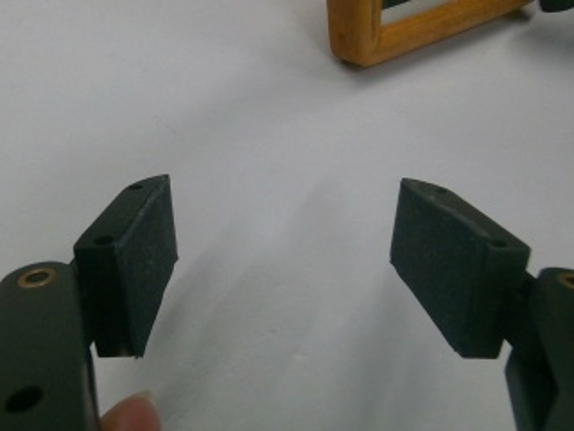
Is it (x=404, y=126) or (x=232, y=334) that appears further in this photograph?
(x=404, y=126)

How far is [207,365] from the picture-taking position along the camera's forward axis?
11.0 centimetres

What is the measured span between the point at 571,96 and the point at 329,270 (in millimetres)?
149

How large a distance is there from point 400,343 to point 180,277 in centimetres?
7.2

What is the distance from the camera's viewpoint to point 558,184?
16.2 cm

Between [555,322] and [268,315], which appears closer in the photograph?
[555,322]

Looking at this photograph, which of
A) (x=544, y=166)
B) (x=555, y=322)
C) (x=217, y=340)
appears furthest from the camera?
(x=544, y=166)

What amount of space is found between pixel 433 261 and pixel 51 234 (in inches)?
4.57

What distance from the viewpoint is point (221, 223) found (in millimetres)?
134

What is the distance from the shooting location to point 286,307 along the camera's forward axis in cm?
12.2

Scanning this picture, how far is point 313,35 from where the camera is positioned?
0.193m

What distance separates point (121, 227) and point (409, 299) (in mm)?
94

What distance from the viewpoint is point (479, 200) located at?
15.3 centimetres

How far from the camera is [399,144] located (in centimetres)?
16.3

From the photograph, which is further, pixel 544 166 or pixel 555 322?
pixel 544 166

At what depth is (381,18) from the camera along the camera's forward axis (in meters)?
0.163

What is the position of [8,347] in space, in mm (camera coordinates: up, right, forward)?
(-19, -40, 52)

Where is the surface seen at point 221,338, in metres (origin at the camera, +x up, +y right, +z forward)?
(-0.037, -0.020, 0.115)

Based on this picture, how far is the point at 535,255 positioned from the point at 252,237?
10.0 cm

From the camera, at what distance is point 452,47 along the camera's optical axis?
0.197 metres

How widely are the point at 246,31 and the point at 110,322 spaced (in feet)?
0.528

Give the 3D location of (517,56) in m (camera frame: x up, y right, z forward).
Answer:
(0.078, 0.112, 0.198)

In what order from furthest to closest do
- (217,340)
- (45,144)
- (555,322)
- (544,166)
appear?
(544,166), (45,144), (217,340), (555,322)
